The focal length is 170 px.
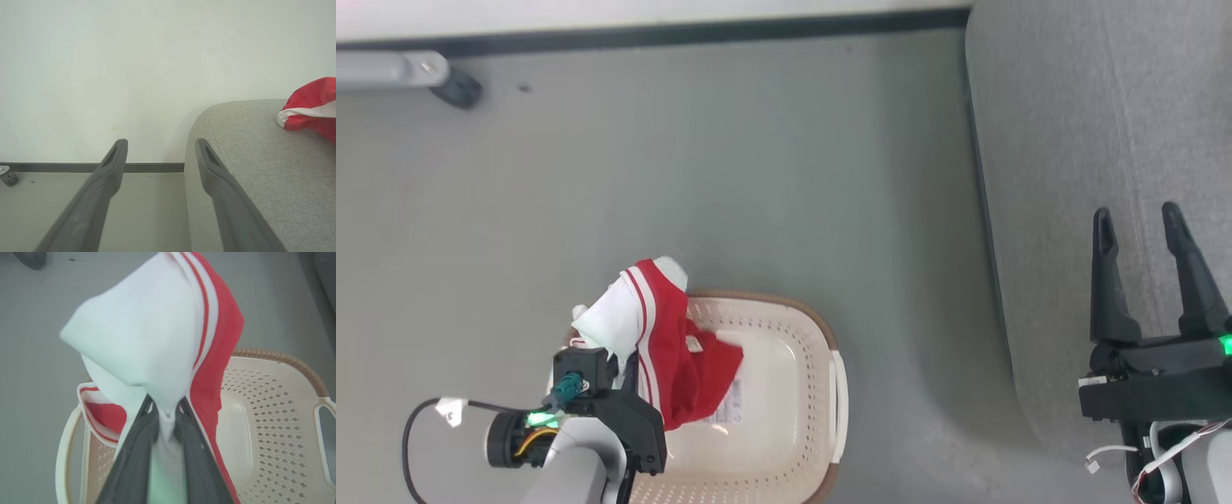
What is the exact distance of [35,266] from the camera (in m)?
0.393

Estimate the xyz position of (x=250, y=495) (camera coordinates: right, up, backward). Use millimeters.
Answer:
(133, -187, -259)

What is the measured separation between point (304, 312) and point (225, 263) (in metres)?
0.240

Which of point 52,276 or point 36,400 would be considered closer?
point 36,400

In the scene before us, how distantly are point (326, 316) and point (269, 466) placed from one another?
43.1 centimetres

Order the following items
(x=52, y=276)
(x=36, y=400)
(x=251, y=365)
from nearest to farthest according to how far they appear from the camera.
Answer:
(x=251, y=365) < (x=36, y=400) < (x=52, y=276)

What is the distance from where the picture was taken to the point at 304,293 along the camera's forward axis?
0.452m

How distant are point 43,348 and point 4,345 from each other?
3.35 inches

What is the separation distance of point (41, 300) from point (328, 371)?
69.6 cm

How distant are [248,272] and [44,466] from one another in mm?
648

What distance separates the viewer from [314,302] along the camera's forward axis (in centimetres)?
44.8

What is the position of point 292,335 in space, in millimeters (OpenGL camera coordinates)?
(308, 105, -420)

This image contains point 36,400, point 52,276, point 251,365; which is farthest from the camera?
point 52,276

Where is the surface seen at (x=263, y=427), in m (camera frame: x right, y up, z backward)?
(0.174, -0.090, -0.303)

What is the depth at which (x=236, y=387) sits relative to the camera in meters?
0.348

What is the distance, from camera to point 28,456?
0.303 meters

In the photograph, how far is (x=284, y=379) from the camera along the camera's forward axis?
0.258 m

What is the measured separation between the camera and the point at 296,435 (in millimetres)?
243

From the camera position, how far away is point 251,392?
32.2 centimetres

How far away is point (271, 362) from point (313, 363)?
254 mm

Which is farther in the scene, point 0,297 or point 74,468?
point 0,297

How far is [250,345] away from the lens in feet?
1.320

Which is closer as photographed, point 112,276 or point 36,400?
point 36,400
